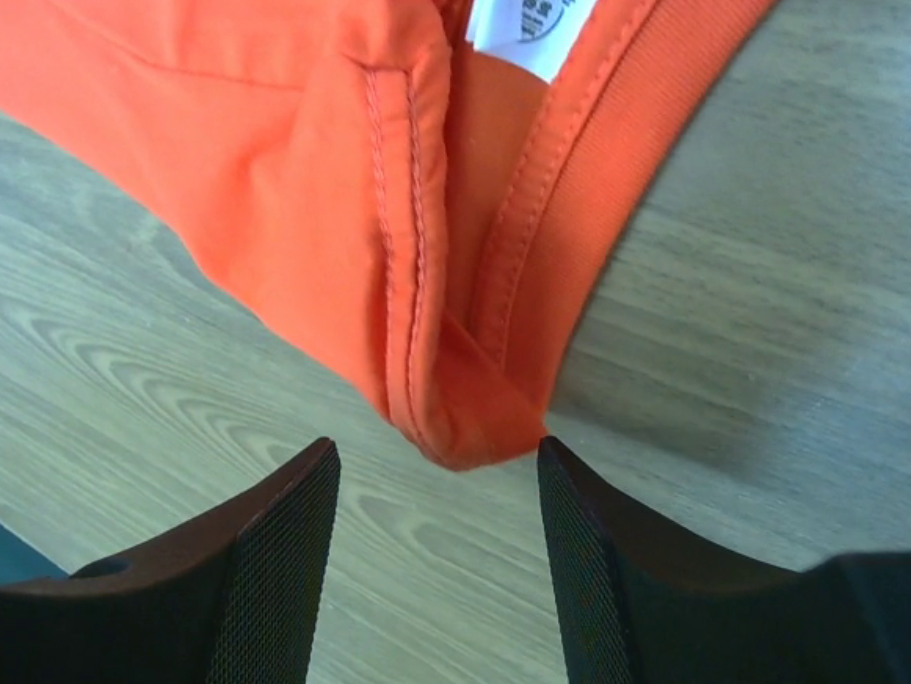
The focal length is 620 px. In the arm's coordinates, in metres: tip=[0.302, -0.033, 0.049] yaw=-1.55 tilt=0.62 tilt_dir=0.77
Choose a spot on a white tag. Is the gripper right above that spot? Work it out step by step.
White tag: at (529, 29)
Going straight down, the gripper lands at: (436, 451)
Gap right in the image ≈ 0.012 m
Gap up in the image ≈ 0.091 m
Image right, in the arm's axes = (cos(yaw), sin(yaw)) = (cos(-1.55), sin(-1.55)) = (0.021, -1.000)
Image up, in the arm's axes = (-sin(yaw), cos(yaw)) = (1.000, 0.021)
Move = gap right · image right + gap up · image up = 0.012 · (0.021, -1.000) + 0.091 · (1.000, 0.021) = (0.091, -0.010) m
Goal = tip + move = (0.302, -0.033) + (0.091, -0.010) = (0.393, -0.043) m
Distance to move = √(0.091² + (-0.010)²) = 0.092 m
Lined up (within 0.02 m)? 0.092 ≥ 0.02, so no
